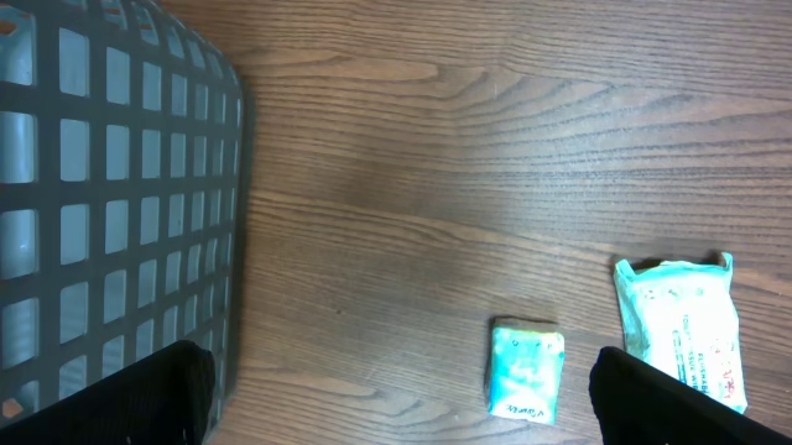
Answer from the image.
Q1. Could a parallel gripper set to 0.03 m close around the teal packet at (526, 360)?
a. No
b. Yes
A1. a

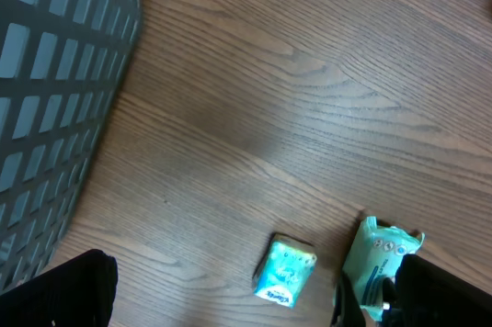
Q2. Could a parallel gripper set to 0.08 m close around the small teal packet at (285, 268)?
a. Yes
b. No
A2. a

